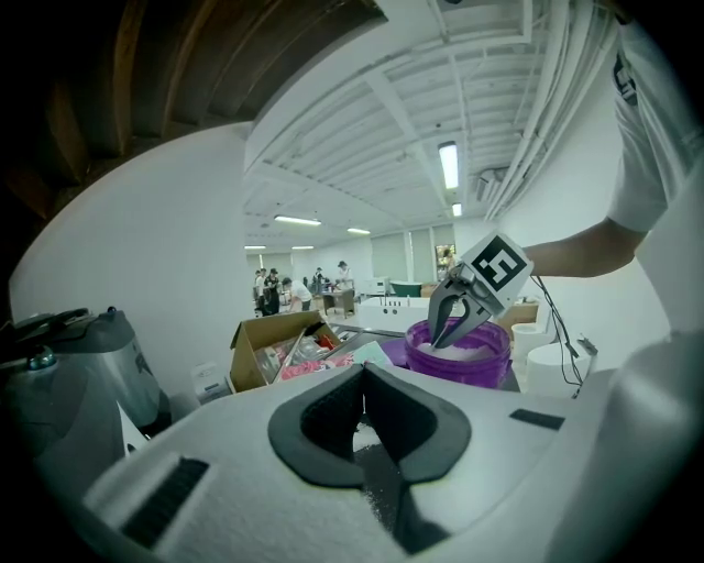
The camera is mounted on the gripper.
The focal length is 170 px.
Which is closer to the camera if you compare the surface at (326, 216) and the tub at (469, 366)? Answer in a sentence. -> Comparing the surface at (326, 216) and the tub at (469, 366), the smaller distance from the camera belongs to the tub at (469, 366).
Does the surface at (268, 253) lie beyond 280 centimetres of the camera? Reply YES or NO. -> YES
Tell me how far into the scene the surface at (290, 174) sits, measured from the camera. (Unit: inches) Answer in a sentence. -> The surface at (290, 174) sits 81.4 inches from the camera.
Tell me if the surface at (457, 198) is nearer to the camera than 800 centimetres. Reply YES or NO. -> YES
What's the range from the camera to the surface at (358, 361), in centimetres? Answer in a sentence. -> In camera coordinates, the surface at (358, 361) has a depth of 35.3 centimetres.
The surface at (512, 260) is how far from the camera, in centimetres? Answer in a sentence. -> The depth of the surface at (512, 260) is 15.3 centimetres.
